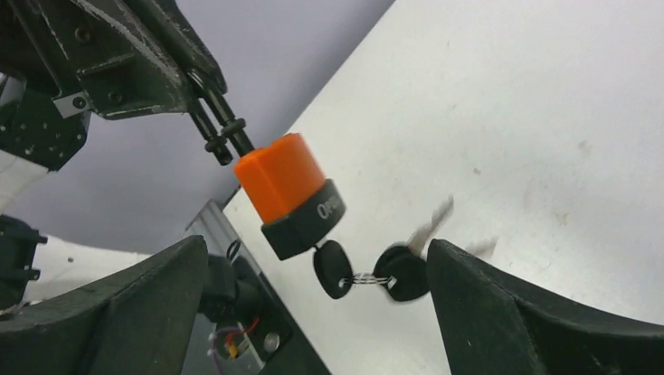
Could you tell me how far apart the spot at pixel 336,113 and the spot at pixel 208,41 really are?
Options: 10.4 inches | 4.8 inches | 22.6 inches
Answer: 10.4 inches
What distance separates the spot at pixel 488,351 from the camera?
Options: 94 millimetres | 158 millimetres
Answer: 94 millimetres
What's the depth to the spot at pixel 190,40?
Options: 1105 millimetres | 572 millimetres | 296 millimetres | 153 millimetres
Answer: 153 millimetres
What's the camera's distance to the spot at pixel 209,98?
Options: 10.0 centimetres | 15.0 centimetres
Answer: 15.0 centimetres
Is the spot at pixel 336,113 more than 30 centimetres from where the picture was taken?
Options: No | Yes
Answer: Yes
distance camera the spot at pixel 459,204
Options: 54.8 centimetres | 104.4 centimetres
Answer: 54.8 centimetres
